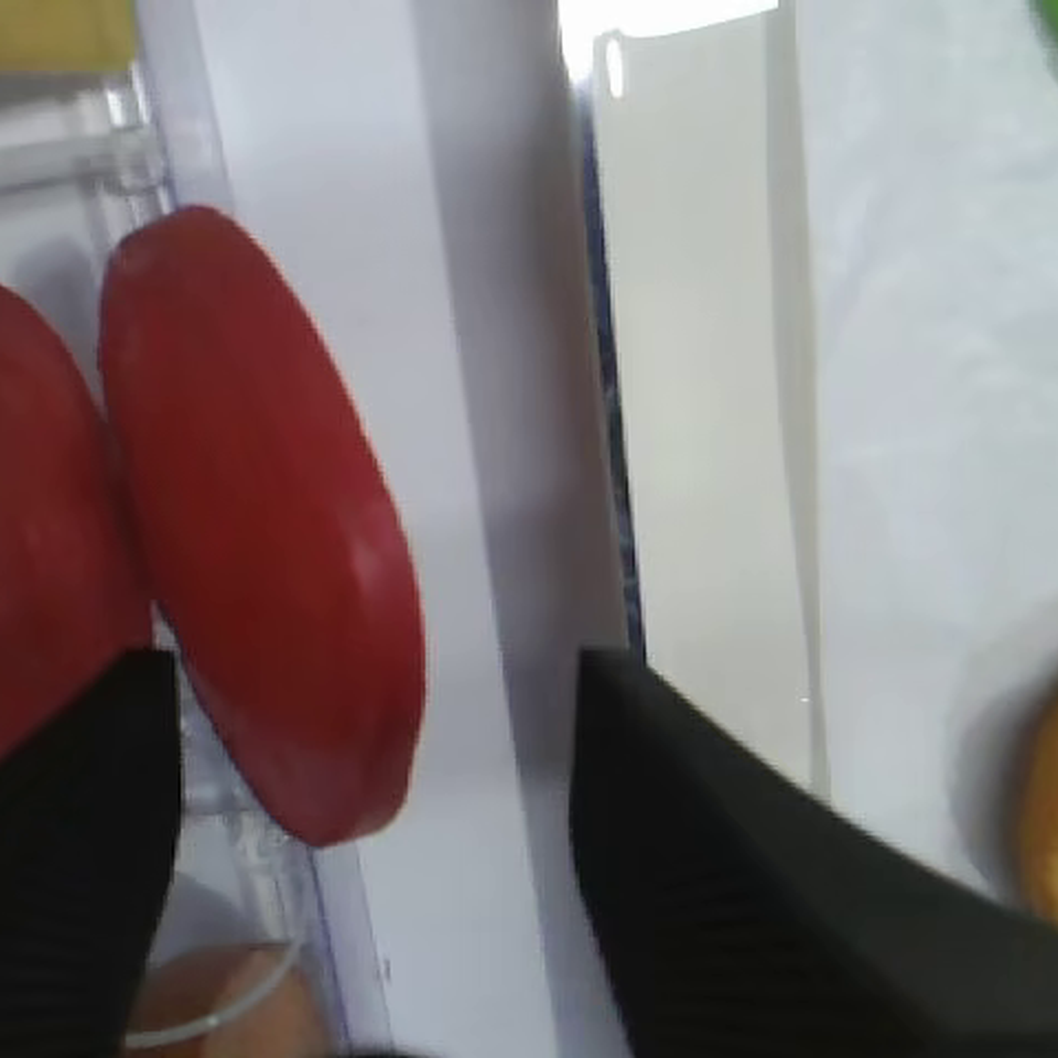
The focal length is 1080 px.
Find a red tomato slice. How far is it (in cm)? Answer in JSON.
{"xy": [272, 538], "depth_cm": 11.5}
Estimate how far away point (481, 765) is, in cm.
20.1
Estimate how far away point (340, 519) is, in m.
0.111
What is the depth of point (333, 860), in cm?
20.7
